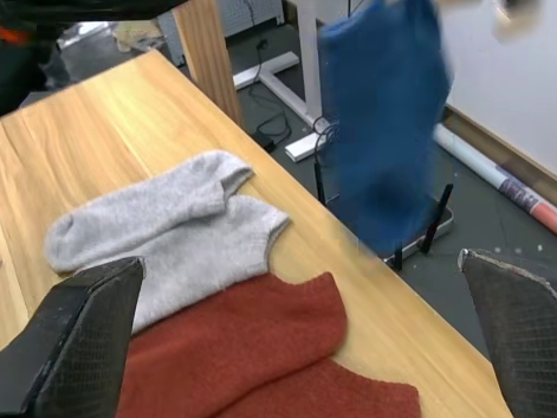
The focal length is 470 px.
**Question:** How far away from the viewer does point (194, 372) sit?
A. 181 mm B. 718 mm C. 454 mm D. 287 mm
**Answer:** D. 287 mm

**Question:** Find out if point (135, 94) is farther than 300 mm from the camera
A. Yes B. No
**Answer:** A. Yes

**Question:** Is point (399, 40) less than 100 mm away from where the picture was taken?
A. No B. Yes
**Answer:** A. No

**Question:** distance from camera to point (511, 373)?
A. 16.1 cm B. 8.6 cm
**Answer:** B. 8.6 cm

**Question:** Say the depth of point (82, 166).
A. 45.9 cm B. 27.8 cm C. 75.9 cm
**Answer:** A. 45.9 cm

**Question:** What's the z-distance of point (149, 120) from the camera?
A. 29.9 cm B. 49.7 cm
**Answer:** B. 49.7 cm

